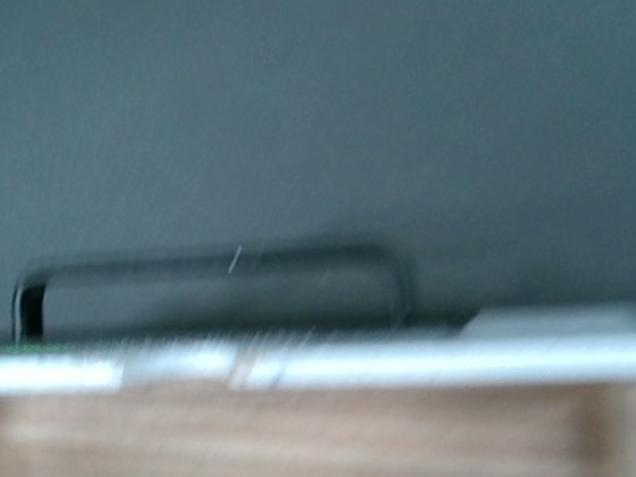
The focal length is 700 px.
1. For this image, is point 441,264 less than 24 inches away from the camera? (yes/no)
Yes
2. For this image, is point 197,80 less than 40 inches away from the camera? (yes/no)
Yes
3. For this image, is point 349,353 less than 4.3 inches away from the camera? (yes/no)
No
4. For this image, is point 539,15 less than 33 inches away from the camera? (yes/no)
Yes
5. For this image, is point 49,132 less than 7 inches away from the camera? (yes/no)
No
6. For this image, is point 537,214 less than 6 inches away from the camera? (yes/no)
No
